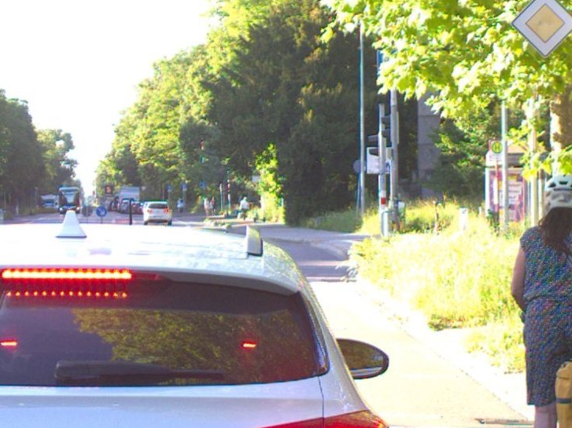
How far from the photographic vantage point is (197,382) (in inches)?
244

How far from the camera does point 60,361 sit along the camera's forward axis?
6211 millimetres

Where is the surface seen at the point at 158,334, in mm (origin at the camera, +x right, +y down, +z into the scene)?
(-294, 277, 6228)

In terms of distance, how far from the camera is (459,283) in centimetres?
3389

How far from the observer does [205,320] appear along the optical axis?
21.4 ft

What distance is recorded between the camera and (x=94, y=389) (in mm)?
6126

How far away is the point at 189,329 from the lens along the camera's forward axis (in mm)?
6457

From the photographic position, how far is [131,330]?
646cm

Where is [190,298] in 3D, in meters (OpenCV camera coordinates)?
(-0.23, 0.21, 6.62)

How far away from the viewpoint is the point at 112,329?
6394mm

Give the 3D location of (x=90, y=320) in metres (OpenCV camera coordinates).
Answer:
(-0.47, 0.26, 6.49)

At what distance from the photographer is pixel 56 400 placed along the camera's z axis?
612cm
